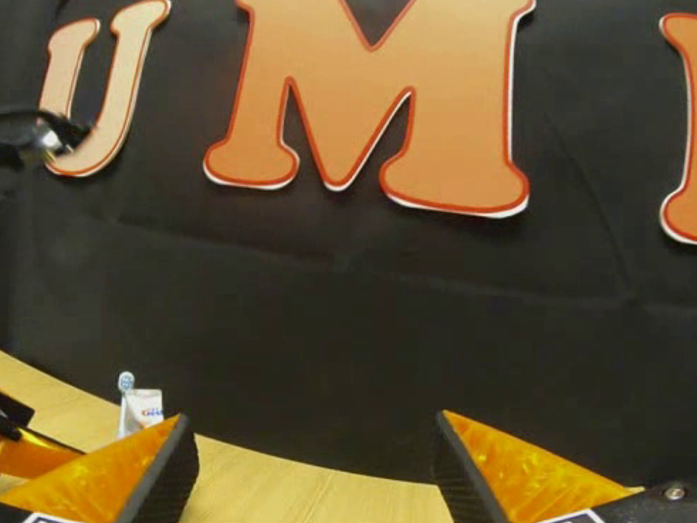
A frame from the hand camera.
**Range to the point at <286, 23> in cm? Return JSON.**
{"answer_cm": 44.8}

**depth of the point at <588, 384>
Answer in cm. Return JSON.**
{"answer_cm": 40.8}

**the camera and the point at <338, 503> more than 20 centimetres apart? Return JSON.**
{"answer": true}

**How far off is the point at <531, 275> from whoever took this picture in cm? Return JSON.**
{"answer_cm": 41.2}

